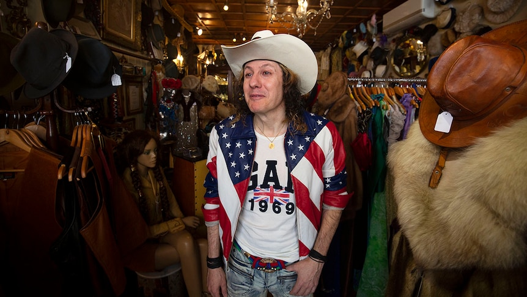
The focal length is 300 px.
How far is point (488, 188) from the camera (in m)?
0.690
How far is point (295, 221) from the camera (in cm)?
110.7
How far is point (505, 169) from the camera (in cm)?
66.5
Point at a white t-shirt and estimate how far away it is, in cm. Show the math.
Position in the image: (269, 206)
Opposite edges: (268, 139), (269, 257)
Size in pixels = √((269 − 268)² + (257 − 139)²) = 118 px
Physical size ≈ 43.9 cm
Distance = focal length × physical size ÷ size in pixels = 300 × 43.9 ÷ 118 = 111.6 cm
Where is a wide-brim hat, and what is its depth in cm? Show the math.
Position in the image: (276, 53)
Opposite edges: (221, 46), (318, 67)
Size in pixels = √((318 − 221)² + (67 − 46)²) = 99 px
Physical size ≈ 37.6 cm
Distance = focal length × physical size ÷ size in pixels = 300 × 37.6 ÷ 99 = 113.9 cm
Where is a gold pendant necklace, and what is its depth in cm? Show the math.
Position in the image: (271, 141)
Opposite edges: (254, 123), (276, 138)
Size in pixels = √((276 − 254)² + (138 − 123)²) = 27 px
Physical size ≈ 10.0 cm
Distance = focal length × physical size ÷ size in pixels = 300 × 10.0 ÷ 27 = 111.1 cm
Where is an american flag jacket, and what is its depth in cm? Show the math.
Position in the image: (303, 171)
Opposite edges: (204, 183), (345, 168)
Size in pixels = √((345 − 204)² + (183 − 168)²) = 142 px
Physical size ≈ 53.4 cm
Distance = focal length × physical size ÷ size in pixels = 300 × 53.4 ÷ 142 = 112.8 cm
